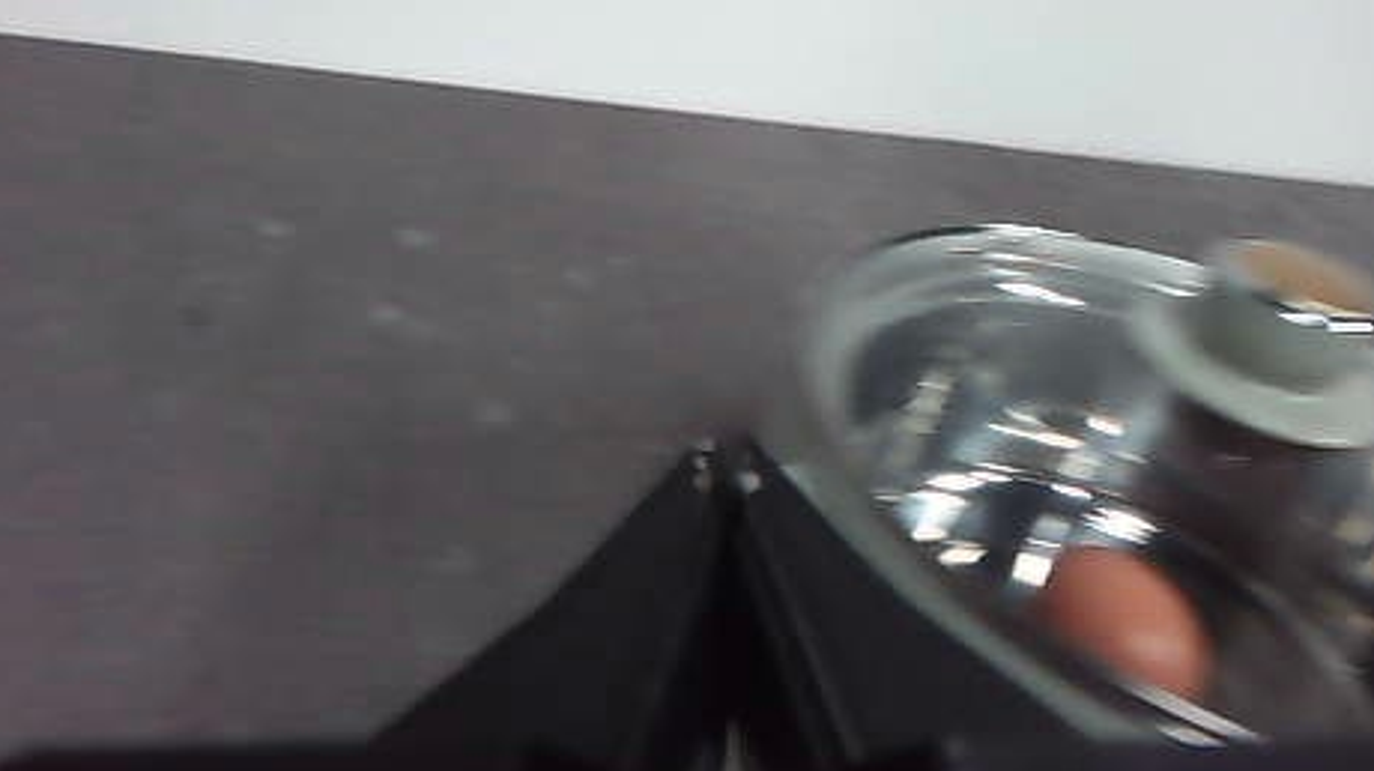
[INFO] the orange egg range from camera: 39.5 cm
